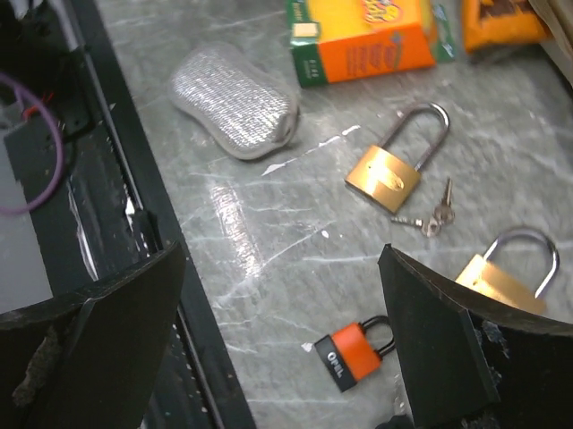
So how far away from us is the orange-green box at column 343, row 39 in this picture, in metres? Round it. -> Approximately 0.31 metres.
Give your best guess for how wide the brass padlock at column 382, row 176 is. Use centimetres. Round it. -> Somewhere near 5 centimetres.
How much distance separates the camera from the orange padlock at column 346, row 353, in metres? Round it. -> That's 0.30 metres.
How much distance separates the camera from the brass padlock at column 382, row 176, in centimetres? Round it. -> It's about 33 centimetres away.
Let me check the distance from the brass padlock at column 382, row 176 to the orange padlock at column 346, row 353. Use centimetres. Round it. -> 16 centimetres
